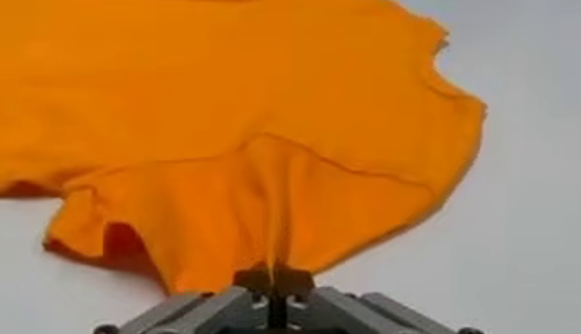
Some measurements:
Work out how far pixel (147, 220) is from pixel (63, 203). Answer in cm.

5.3

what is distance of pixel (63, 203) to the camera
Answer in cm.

25.7

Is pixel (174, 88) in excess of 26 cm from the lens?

yep

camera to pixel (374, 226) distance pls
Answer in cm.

26.0

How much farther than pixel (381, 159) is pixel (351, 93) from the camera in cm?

7.5

